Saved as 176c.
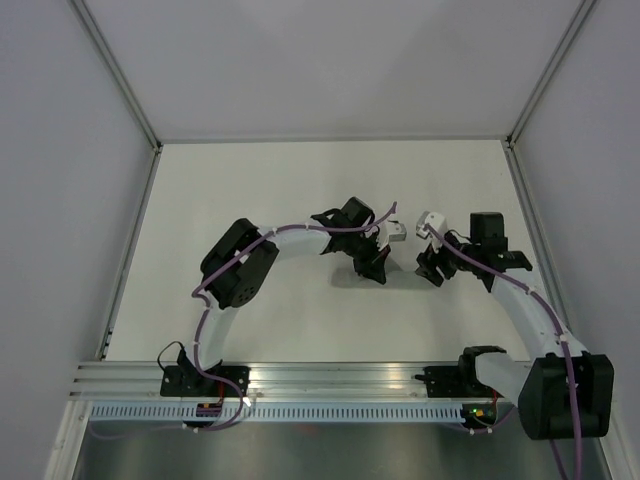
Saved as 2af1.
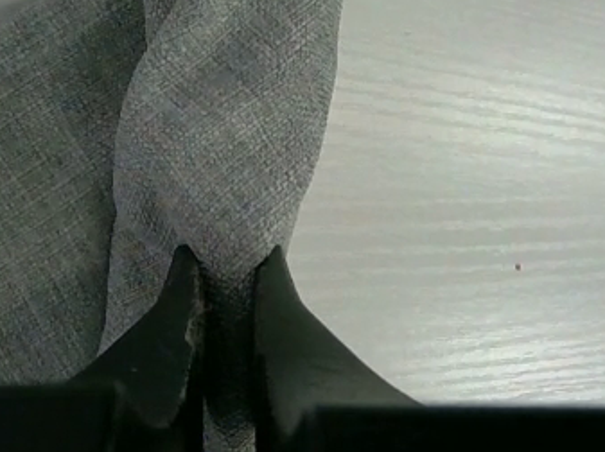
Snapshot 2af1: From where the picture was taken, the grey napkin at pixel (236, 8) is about 140 millimeters away.
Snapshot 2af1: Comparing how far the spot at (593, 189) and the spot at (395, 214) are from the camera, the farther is the spot at (593, 189).
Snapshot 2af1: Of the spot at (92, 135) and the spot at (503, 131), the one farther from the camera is the spot at (503, 131).
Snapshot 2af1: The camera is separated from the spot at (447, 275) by 205 millimeters.
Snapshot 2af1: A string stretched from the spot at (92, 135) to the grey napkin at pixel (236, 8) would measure 41 millimeters.
